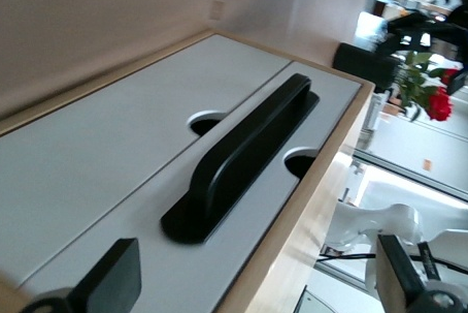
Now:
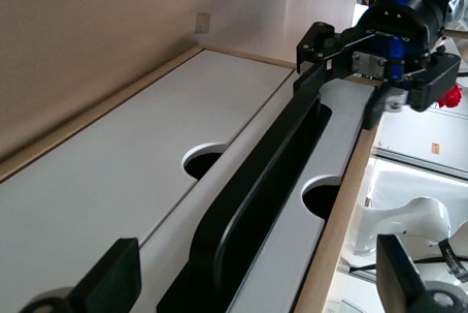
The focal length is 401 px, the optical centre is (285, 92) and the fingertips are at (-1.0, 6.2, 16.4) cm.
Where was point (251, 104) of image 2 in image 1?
[251, 84]
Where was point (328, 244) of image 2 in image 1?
[299, 196]
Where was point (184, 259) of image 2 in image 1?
[183, 191]
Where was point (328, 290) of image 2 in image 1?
[293, 228]
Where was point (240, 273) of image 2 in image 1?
[226, 206]
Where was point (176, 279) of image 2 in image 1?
[178, 202]
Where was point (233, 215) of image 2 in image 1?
[226, 159]
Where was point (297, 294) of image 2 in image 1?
[269, 227]
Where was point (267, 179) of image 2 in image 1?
[255, 141]
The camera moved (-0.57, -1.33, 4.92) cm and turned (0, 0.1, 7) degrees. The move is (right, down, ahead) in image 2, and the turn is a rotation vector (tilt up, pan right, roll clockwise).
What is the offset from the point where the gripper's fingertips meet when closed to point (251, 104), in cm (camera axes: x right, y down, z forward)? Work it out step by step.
Same point in image 1: (251, 84)
Lens distortion: small
With the camera's turn undone = (251, 84) rotated by (0, -0.1, -7) degrees = (250, 88)
Shift in y = 88 − 104 = -16 px
Pixels from centre = 88 − 92 = -4 px
Depth = (focal length × move down − pixels from centre × move ahead) / shift = (401 × (-1.33) − (-4) × 4.92) / (-16) = (-533.33 − (-19.68)) / (-16) = -513.65 / (-16) = 32.1 cm
Right of the camera = (x − centre x) × depth / focal length = (251 − 285) × 32.1 / 401 = -2.7 cm
Down from the camera = (y − centre y) × depth / focal length = (104 − 92) × 32.1 / 401 = 1.0 cm
Offset = (right, down, depth) − fingertips = (-2.7, 1.0, 32.1) − (-1.0, 6.2, 16.4) = (-1.7, -5.2, 15.7) cm
Between the fingers? no
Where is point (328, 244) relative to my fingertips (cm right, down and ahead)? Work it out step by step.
Same point in image 1: (299, 196)
Lens distortion: small
With the camera's turn undone = (299, 196) rotated by (0, -0.1, -7) degrees = (311, 194)
Shift in y = 194 − 244 = -50 px
Pixels from centre = 194 − 92 = 102 px
Depth = (focal length × move down − pixels from centre × move ahead) / shift = (401 × (-1.33) − 102 × 4.92) / (-50) = (-533.33 − 501.84) / (-50) = -1035.17 / (-50) = 20.7 cm
Right of the camera = (x − centre x) × depth / focal length = (328 − 285) × 20.7 / 401 = 2.2 cm
Down from the camera = (y − centre y) × depth / focal length = (244 − 92) × 20.7 / 401 = 7.8 cm
Offset = (right, down, depth) − fingertips = (2.2, 7.8, 20.7) − (-1.0, 6.2, 16.4) = (3.2, 1.6, 4.3) cm
Between the fingers? no
